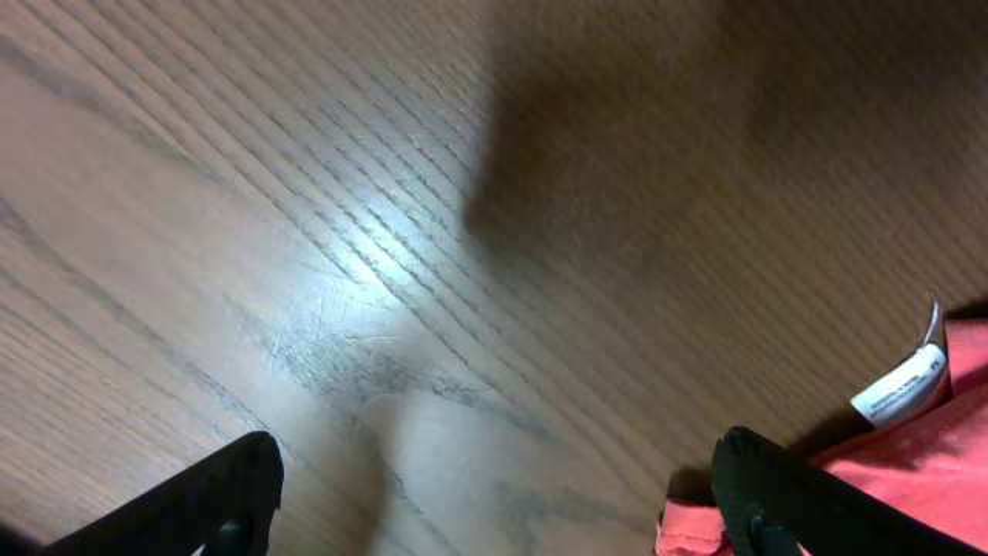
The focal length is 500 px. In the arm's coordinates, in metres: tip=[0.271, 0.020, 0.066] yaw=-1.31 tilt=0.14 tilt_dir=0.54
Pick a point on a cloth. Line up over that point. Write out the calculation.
Cloth: pixel (914, 462)
Going straight down, the gripper lands at: (504, 307)
Offset right in the picture: about 0.128 m
Offset up in the picture: about -0.038 m
Picture right, in the arm's axes = (cos(yaw), sin(yaw)) = (cos(-1.31), sin(-1.31)) = (0.258, -0.966)
Picture up, in the arm's axes = (-sin(yaw), cos(yaw)) = (0.966, 0.258)
Move = offset right * picture right + offset up * picture up = 0.128 * (0.258, -0.966) + (-0.038) * (0.966, 0.258) = (-0.004, -0.133) m
Target = tip + move = (0.271, 0.020) + (-0.004, -0.133) = (0.267, -0.113) m
Length of the move = sqrt((-0.004)^2 + (-0.133)^2) = 0.133 m
Lined up already (within 0.02 m)? 0.133 >= 0.02, so no
